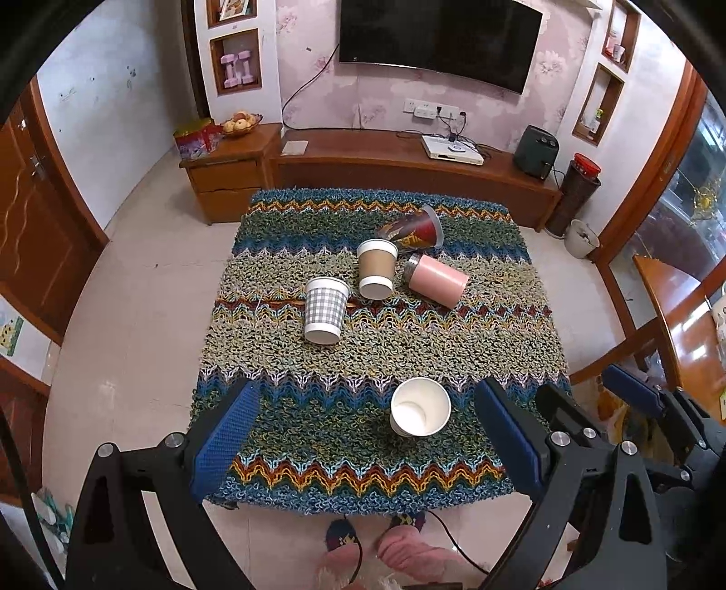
**What's the camera's distance to the surface at (343, 427)? (in cm)**
36.6 centimetres.

**Find the difference in distance from the camera, the surface at (516, 129) versus the surface at (450, 322). (in cm)**
91.4 centimetres.

**How far is the surface at (326, 444) to the surface at (496, 81)? (in cm)**
183.0 centimetres.

**distance from camera to the surface at (224, 122)? (in cm)**
115.9 centimetres.

